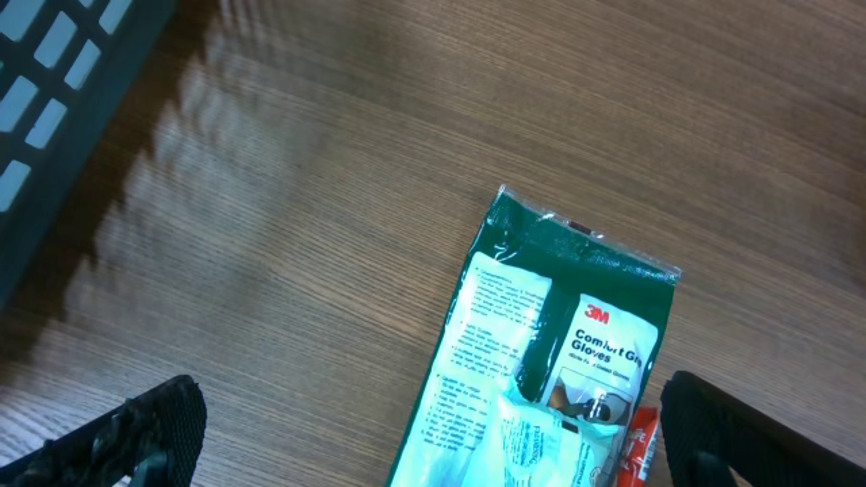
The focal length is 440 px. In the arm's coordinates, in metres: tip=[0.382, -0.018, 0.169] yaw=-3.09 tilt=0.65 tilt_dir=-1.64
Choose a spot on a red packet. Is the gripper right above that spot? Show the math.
Red packet: at (639, 451)
Where the gripper would land: (405, 354)
Gap right in the image ~ 0.135 m
Gap up in the image ~ -0.053 m
Image right, in the arm's axes = (cos(yaw), sin(yaw)) = (cos(-3.09), sin(-3.09)) = (-0.999, -0.052)
Image up, in the arm's axes = (-sin(yaw), cos(yaw)) = (0.052, -0.999)
Move = gap right * image right + gap up * image up = 0.135 * (-0.999, -0.052) + (-0.053) * (0.052, -0.999) = (-0.138, 0.046) m
New position = tip + move = (0.382, -0.018) + (-0.138, 0.046) = (0.244, 0.028) m
Length of the move = sqrt((-0.138)**2 + 0.046**2) = 0.145 m
Lined up (within 0.02 m)? 0.145 >= 0.02, so no
